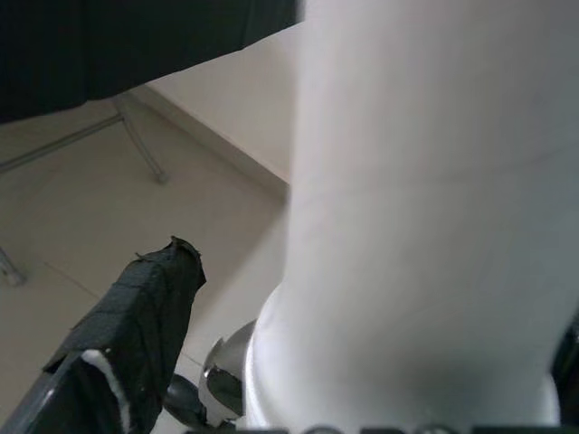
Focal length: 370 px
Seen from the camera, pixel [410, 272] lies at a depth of 74 millimeters.
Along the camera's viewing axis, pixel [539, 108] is 62 millimeters out.
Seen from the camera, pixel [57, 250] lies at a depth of 819 millimeters.
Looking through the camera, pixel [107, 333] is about 61 millimeters away.
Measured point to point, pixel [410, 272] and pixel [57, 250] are 929 millimeters apart.
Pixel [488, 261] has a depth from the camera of 61 millimeters.
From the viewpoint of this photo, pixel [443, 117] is 64 millimeters away.
